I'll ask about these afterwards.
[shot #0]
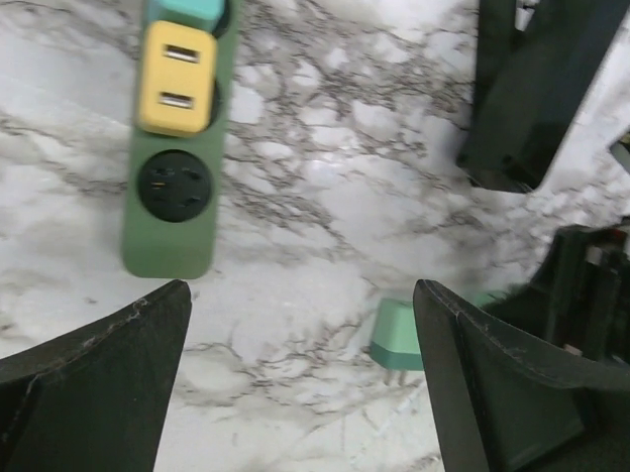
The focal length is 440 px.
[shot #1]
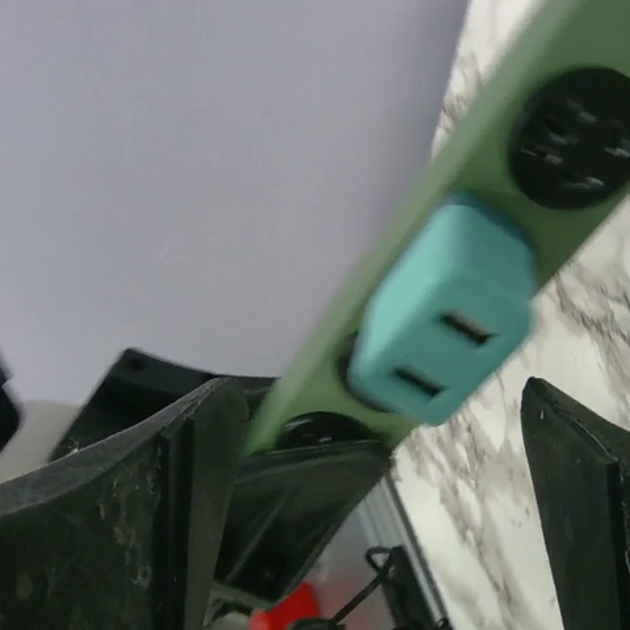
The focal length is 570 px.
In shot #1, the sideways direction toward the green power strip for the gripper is right.
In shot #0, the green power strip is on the left.
